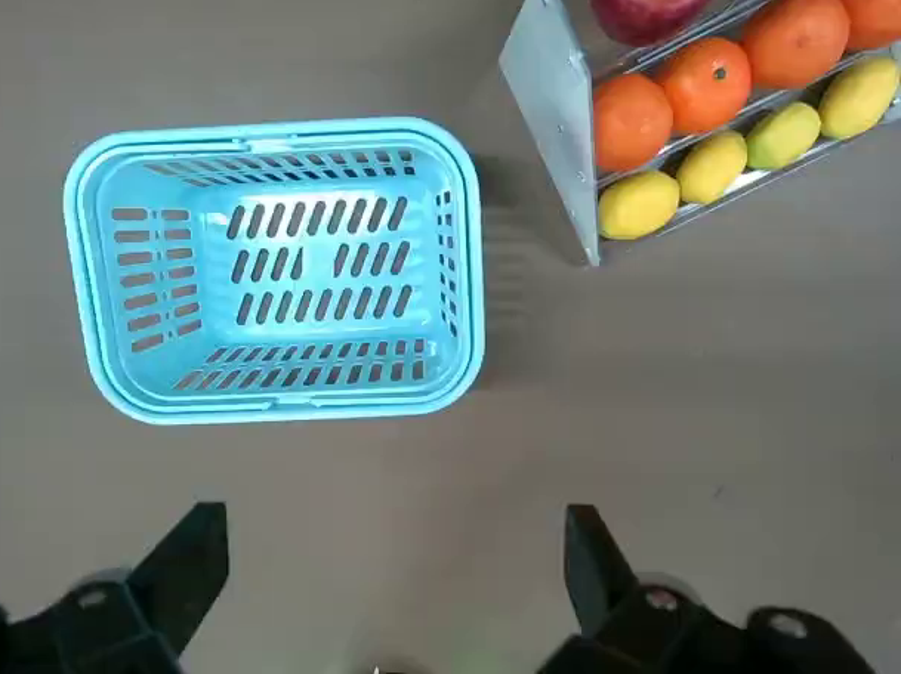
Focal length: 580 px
The gripper tips — how far from the light blue basket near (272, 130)?
(A) 35.9 centimeters
(B) 19.5 centimeters
(C) 10.6 centimeters
(D) 5.7 centimeters
A

